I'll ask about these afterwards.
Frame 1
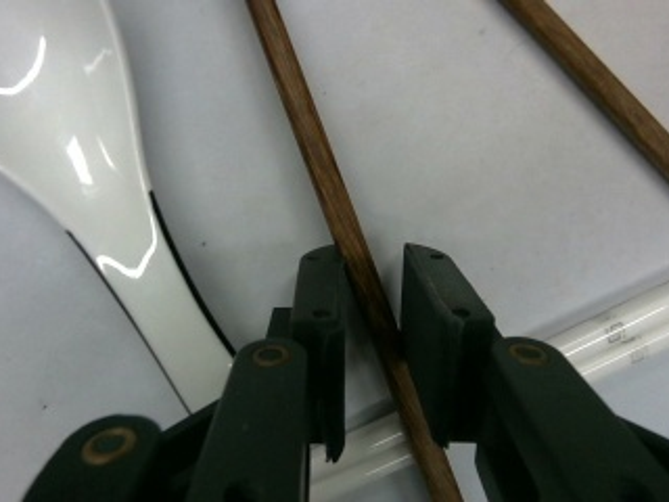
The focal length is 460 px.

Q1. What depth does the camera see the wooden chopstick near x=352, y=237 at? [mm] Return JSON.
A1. {"result_mm": 108}

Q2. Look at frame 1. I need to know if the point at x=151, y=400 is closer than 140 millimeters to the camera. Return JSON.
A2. {"result": true}

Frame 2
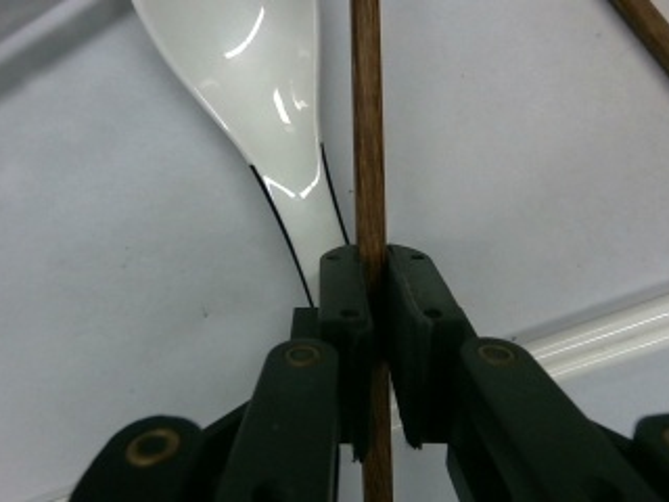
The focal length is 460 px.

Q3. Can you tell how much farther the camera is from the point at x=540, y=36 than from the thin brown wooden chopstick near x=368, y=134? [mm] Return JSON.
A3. {"result_mm": 28}

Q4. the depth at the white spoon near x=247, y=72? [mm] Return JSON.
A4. {"result_mm": 114}

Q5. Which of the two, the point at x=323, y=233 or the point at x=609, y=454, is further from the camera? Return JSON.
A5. {"result": "point at x=323, y=233"}

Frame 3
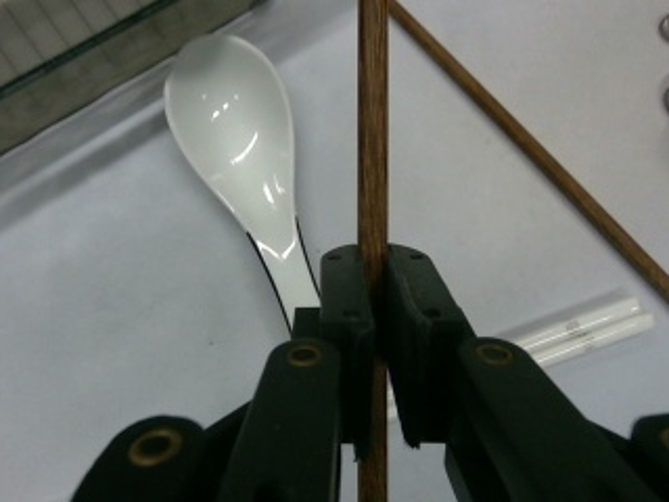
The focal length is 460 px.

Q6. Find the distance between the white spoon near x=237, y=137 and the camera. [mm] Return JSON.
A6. {"result_mm": 164}

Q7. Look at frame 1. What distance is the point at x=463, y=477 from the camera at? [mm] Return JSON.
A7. {"result_mm": 117}

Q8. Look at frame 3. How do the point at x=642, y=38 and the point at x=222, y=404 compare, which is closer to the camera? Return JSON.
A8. {"result": "point at x=222, y=404"}

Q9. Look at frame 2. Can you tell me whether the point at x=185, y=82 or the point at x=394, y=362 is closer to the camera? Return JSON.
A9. {"result": "point at x=394, y=362"}

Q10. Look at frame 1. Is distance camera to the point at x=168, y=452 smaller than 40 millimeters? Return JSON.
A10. {"result": false}

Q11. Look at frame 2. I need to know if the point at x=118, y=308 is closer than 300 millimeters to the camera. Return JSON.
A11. {"result": true}

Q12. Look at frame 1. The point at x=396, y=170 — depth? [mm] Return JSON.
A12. {"result_mm": 111}

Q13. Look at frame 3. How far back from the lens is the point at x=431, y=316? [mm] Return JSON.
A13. {"result_mm": 75}

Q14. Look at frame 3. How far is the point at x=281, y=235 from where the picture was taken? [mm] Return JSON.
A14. {"result_mm": 168}

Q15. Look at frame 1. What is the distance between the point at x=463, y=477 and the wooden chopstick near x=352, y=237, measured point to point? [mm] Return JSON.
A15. {"result_mm": 69}

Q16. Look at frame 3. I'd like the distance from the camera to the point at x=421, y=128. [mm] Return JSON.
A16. {"result_mm": 186}

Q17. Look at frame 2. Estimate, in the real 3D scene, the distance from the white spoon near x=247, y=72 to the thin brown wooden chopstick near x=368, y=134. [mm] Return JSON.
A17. {"result_mm": 38}

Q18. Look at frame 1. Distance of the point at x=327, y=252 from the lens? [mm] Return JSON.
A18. {"result_mm": 103}

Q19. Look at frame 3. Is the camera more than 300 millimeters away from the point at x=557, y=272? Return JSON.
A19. {"result": false}

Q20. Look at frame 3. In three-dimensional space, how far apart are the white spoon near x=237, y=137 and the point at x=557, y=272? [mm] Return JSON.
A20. {"result_mm": 140}

